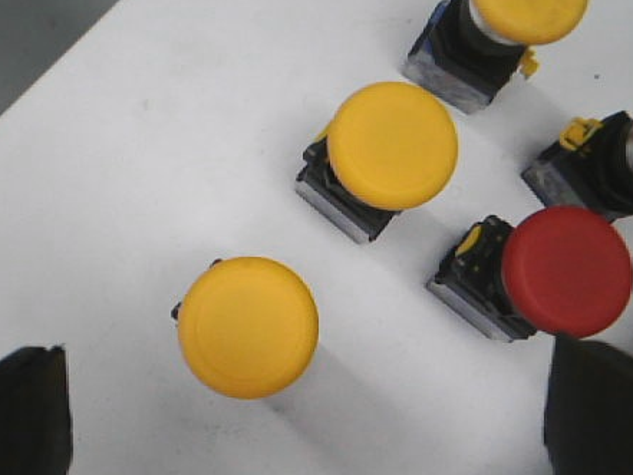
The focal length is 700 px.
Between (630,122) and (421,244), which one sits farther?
(421,244)

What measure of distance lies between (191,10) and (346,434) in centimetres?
17.3

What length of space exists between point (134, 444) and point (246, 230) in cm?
8.7

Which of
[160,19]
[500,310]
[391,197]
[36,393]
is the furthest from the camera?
[160,19]

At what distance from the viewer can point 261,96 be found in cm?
27.5

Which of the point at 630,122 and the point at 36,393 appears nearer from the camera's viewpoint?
the point at 36,393

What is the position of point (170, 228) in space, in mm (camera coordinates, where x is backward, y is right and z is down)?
(-263, -55, -3)

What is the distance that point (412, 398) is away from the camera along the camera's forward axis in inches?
10.51

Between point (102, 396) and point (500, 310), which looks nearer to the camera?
point (500, 310)

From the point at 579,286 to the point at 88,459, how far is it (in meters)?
0.174

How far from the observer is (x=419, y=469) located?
264mm

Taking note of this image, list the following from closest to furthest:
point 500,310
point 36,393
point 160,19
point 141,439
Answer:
point 36,393, point 500,310, point 141,439, point 160,19

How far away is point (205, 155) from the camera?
0.269m

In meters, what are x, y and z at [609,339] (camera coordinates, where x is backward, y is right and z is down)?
(-0.280, 0.115, 0.040)

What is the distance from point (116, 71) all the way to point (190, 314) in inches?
4.88

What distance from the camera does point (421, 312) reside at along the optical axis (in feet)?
0.892

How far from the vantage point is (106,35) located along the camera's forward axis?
26.9 centimetres

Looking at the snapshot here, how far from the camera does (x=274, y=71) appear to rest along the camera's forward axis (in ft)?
0.908

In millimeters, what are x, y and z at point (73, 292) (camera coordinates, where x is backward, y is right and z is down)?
(-256, -88, 20)

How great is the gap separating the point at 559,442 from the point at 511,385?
0.176 metres

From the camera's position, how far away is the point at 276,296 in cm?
19.0

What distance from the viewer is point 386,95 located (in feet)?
0.667
